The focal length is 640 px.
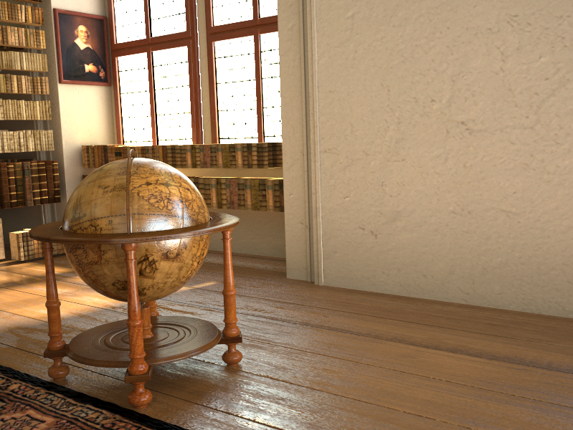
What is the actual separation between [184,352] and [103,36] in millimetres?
6867

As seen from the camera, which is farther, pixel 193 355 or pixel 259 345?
pixel 259 345

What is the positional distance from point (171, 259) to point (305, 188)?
295 cm

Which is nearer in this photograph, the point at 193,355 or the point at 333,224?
the point at 193,355

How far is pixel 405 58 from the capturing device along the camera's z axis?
557cm

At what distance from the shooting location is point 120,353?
12.4 feet

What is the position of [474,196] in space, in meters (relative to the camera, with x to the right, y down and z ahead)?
(1.58, -0.15, 5.34)

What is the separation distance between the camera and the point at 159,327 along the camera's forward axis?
170 inches

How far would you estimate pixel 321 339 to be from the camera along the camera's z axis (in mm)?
4674

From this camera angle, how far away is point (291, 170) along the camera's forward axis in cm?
657

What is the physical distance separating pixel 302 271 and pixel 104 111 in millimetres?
4526

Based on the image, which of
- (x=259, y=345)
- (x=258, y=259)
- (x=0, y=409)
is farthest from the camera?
(x=258, y=259)

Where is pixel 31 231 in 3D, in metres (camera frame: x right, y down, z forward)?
(-1.51, 0.10, 3.77)

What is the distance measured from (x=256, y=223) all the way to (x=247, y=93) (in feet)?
5.36

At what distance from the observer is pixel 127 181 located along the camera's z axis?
3.61 m

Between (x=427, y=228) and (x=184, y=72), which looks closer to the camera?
(x=427, y=228)

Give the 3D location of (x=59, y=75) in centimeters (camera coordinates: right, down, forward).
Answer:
(-311, -191, 878)

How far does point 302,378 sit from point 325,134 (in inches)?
113

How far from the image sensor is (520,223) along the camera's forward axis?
16.9 ft

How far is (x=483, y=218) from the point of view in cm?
531

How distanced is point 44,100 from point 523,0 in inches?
249

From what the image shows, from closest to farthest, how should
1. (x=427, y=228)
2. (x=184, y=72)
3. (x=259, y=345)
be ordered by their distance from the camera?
(x=259, y=345)
(x=427, y=228)
(x=184, y=72)

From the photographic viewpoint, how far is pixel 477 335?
465 cm
